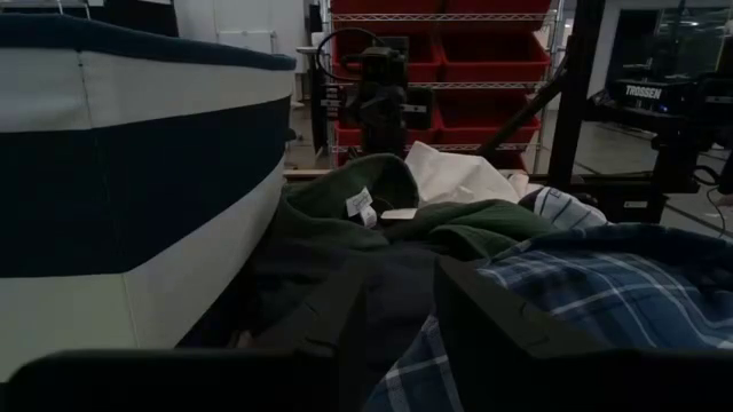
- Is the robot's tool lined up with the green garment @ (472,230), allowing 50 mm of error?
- No
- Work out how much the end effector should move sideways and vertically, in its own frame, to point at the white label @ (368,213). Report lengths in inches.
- In gripper coordinates, pointing the fingers straight at the white label @ (368,213) calls for a shift of 0.5 in to the left and 3.1 in down.
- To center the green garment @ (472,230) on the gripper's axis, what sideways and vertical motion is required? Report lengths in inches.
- Go 3.2 in to the right and 3.0 in down.
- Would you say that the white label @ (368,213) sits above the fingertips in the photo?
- Yes.
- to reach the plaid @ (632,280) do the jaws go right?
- Yes
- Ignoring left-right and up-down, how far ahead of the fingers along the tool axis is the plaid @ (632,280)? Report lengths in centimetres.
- The plaid @ (632,280) is 3.3 cm ahead.
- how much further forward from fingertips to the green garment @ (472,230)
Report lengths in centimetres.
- 21.2 cm.
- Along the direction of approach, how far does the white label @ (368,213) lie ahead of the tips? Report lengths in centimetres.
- 26.2 cm forward.
